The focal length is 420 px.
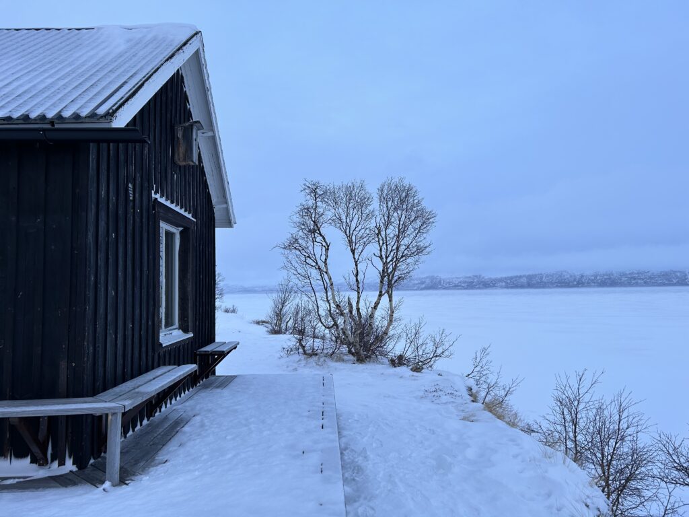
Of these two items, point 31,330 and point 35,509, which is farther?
point 31,330

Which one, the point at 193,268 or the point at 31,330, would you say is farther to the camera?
the point at 193,268

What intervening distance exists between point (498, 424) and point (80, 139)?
6.41m

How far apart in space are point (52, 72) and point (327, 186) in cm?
973

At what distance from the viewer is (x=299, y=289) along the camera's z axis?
51.6 ft

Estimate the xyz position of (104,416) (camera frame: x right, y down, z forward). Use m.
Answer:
(-2.02, 1.33, 3.57)

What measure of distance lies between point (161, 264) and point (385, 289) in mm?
9050

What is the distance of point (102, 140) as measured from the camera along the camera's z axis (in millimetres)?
3141

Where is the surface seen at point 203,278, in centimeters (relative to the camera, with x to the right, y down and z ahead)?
(-232, 33, 696)

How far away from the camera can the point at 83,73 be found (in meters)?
3.98

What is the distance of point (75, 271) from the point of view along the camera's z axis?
330 centimetres

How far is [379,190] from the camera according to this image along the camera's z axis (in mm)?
13961

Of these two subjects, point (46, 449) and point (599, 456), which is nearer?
point (46, 449)

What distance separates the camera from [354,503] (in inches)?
147

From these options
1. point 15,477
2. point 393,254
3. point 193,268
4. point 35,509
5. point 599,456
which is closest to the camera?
point 35,509

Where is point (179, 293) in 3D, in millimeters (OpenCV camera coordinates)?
(-2298, 491, 5879)

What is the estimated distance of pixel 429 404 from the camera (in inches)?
308

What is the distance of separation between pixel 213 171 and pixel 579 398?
1046 centimetres

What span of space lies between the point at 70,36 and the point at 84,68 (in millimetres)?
2034

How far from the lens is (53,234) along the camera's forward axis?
330 cm

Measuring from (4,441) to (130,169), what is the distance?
2454 mm

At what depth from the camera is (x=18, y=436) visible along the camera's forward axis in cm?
324

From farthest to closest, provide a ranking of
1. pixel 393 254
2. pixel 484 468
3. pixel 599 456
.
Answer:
1. pixel 393 254
2. pixel 599 456
3. pixel 484 468
